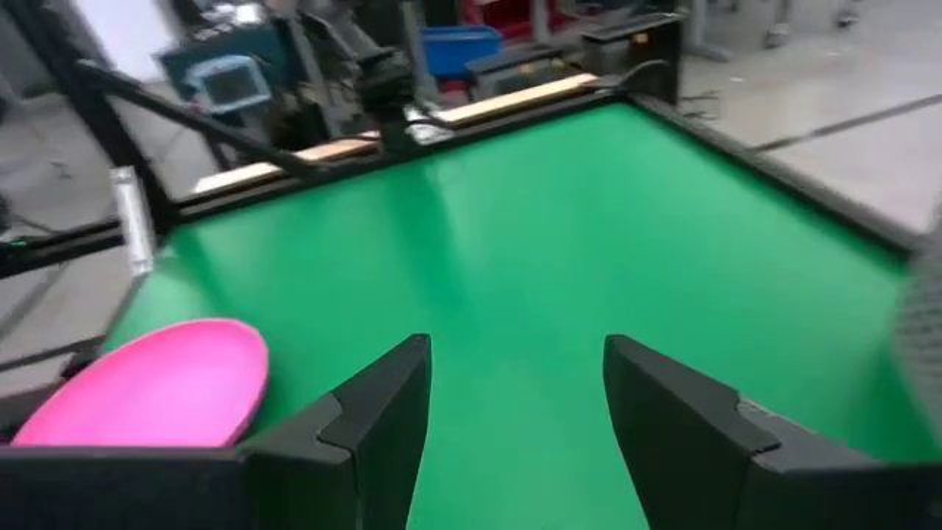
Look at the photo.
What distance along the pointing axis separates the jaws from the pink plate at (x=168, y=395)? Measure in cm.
Approximately 25.0 centimeters
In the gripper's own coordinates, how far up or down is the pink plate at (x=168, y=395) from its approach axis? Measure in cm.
19.3 centimeters down
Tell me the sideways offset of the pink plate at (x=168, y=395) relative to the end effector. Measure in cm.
27.7 centimeters to the left
